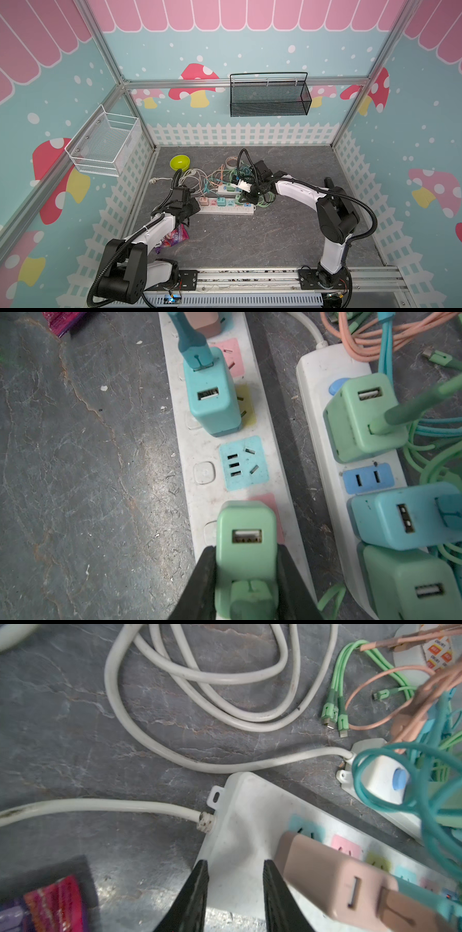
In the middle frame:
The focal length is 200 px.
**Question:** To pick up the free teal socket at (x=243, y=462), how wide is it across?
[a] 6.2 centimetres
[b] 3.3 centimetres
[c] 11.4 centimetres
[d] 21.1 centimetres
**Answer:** b

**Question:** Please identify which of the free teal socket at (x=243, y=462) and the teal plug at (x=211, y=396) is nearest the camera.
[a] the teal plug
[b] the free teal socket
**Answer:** a

